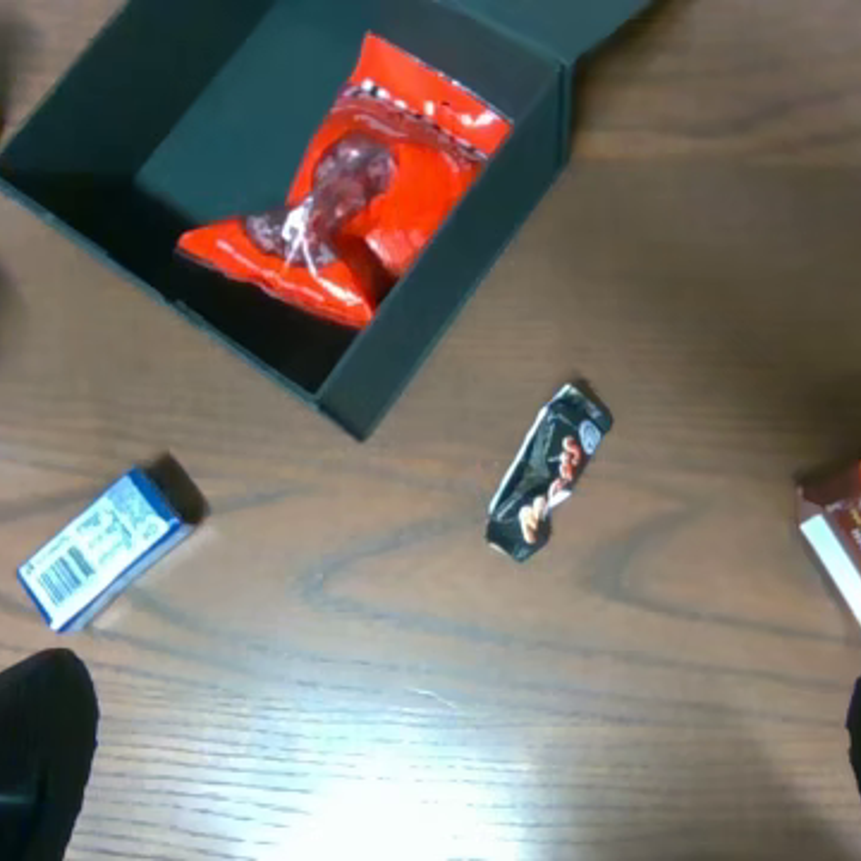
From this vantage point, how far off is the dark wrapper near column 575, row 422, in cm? 35.5
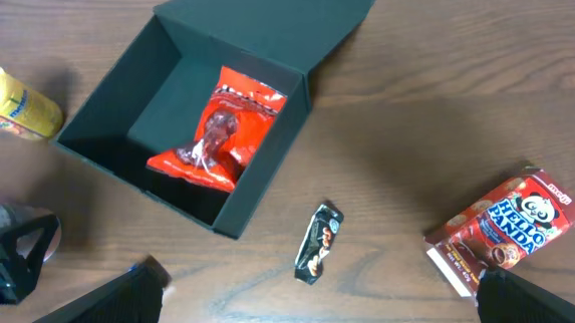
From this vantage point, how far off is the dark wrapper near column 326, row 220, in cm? 34.8
